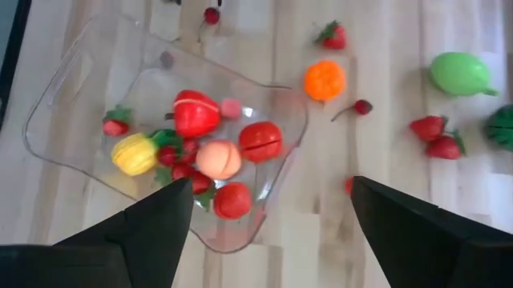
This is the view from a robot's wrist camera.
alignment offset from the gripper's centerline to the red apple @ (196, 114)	Left 81 millimeters, then down 21 millimeters
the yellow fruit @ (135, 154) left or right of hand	Left
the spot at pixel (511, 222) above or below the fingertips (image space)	Below
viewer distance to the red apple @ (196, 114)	312 millimeters
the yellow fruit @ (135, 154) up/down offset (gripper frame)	Down 65 millimeters
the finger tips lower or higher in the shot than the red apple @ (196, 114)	Lower
